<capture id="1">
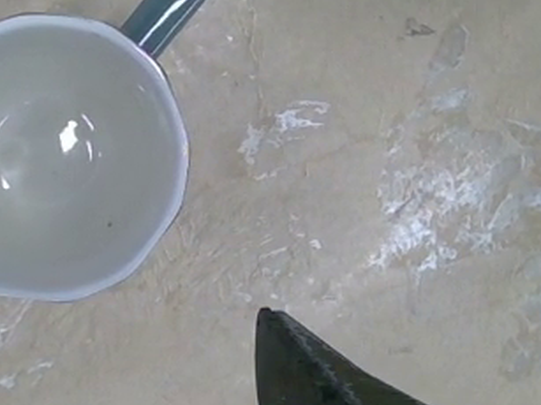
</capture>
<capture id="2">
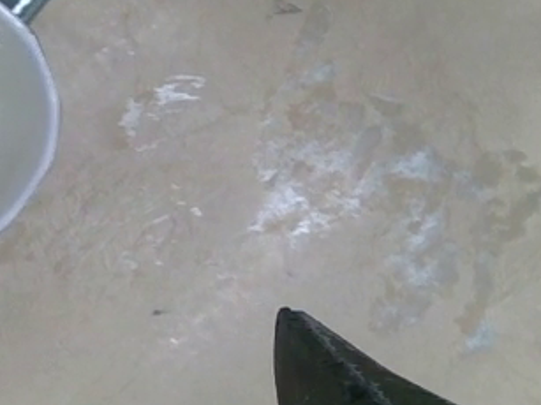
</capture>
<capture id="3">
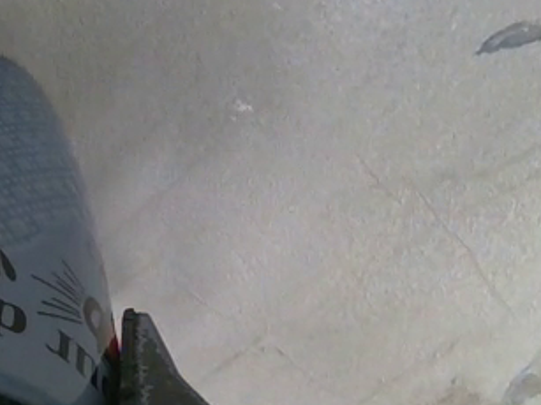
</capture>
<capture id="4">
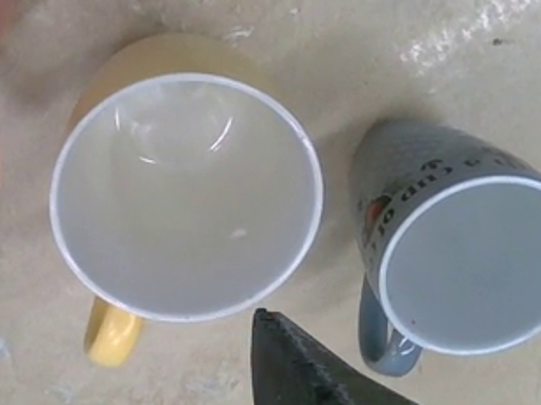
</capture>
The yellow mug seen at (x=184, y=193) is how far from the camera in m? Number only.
0.320
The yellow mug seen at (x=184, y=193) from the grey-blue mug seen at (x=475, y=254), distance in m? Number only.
0.115
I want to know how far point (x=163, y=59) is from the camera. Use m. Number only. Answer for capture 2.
0.352
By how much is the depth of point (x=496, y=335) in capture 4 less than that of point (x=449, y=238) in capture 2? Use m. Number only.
0.141
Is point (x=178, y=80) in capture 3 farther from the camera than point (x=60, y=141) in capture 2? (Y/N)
N
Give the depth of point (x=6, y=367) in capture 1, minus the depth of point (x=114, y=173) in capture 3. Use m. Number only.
0.140
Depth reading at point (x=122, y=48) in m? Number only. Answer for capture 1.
0.212
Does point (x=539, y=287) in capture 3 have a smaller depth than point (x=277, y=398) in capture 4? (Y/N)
N
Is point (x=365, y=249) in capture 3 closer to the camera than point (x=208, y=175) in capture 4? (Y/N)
Y
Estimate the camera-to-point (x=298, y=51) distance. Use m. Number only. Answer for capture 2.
0.380
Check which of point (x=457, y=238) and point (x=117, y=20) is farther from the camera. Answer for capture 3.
point (x=457, y=238)
